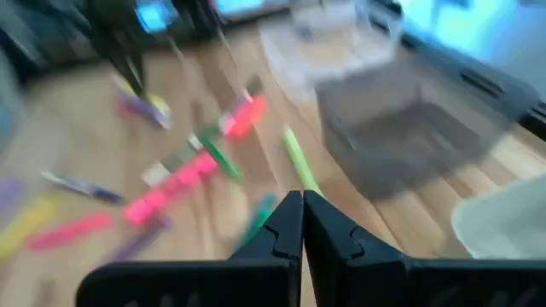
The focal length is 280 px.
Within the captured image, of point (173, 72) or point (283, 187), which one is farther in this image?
point (173, 72)

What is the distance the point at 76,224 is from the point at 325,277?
14.19 inches

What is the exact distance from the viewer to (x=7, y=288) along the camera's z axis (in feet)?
0.921

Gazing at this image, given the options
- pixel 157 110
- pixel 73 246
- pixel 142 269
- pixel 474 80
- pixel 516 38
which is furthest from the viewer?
pixel 516 38

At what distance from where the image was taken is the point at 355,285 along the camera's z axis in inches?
2.05

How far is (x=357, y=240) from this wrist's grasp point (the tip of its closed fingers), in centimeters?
4.5

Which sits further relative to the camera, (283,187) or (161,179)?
(161,179)

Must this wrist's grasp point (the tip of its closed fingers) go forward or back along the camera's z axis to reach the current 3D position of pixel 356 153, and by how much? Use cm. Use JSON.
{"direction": "forward", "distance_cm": 16.7}

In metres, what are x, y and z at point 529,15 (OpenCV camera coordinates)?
(0.488, -0.269, 0.533)

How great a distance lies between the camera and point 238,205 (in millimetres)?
319

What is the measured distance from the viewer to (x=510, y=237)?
0.836 ft

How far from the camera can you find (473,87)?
34.0 cm

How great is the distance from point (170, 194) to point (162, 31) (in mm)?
442

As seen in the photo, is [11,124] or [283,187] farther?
[11,124]

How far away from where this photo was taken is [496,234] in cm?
25.5

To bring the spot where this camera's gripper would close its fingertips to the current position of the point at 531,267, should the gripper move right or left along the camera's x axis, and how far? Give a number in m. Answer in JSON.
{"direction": "right", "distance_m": 0.021}

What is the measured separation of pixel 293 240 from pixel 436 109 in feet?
1.296

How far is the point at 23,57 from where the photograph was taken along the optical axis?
1.822 ft

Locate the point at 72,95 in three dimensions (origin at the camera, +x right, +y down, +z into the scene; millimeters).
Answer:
(-404, -116, 536)

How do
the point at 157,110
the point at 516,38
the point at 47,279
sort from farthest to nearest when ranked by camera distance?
the point at 516,38, the point at 157,110, the point at 47,279

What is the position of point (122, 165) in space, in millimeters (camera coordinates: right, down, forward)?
(-220, 15, 385)

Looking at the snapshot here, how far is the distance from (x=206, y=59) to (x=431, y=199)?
1.591 feet

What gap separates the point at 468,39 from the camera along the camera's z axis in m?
0.504

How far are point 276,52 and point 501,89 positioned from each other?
378 mm

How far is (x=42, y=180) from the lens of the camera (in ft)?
1.253

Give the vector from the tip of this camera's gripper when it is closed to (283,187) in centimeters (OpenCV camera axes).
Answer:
(-0.5, 2.1, 22.0)

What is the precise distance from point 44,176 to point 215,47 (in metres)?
0.396
